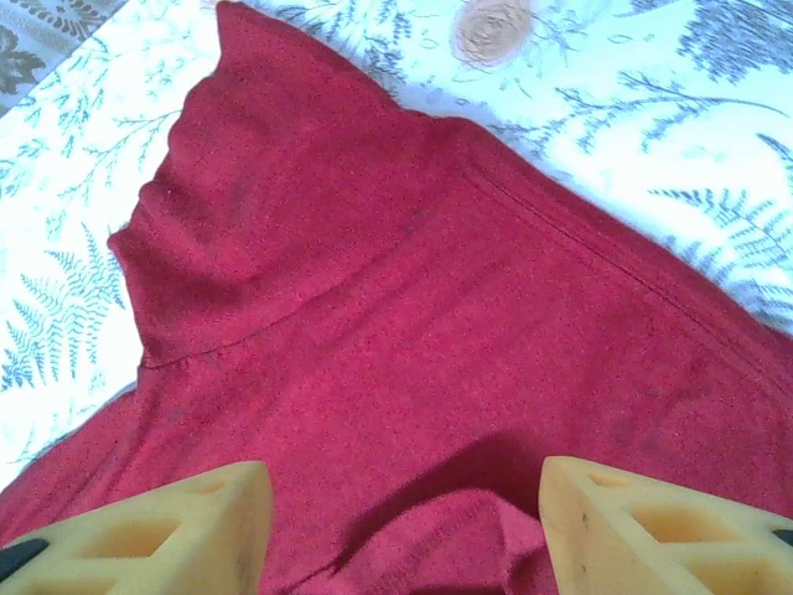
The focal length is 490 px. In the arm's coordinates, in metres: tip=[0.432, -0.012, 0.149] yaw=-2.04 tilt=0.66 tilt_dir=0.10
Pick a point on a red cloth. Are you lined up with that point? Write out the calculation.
Red cloth: at (381, 312)
Where the gripper would land if it went straight down: (518, 405)
Gap right in the picture ≈ -0.065 m
Gap up in the picture ≈ 0.043 m
Picture right, in the arm's axes = (cos(yaw), sin(yaw)) = (cos(-2.04), sin(-2.04)) = (-0.452, -0.892)
Picture up, in the arm's axes = (-sin(yaw), cos(yaw)) = (0.892, -0.452)
Move = gap right × picture right + gap up × picture up = -0.065 × (-0.452, -0.892) + 0.043 × (0.892, -0.452) = (0.068, 0.039) m
New position = tip + move = (0.432, -0.012) + (0.068, 0.039) = (0.500, 0.027) m
Length of the move = √(0.068² + 0.039²) = 0.078 m
Lined up (within 0.02 m)? 0.078 ≥ 0.02, so no
